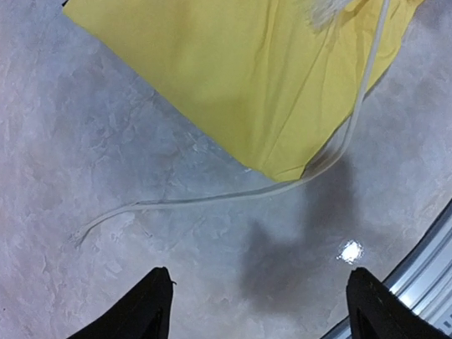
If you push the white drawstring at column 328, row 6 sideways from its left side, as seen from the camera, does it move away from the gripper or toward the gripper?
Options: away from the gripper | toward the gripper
away from the gripper
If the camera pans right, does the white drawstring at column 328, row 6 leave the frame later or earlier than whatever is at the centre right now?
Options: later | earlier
later
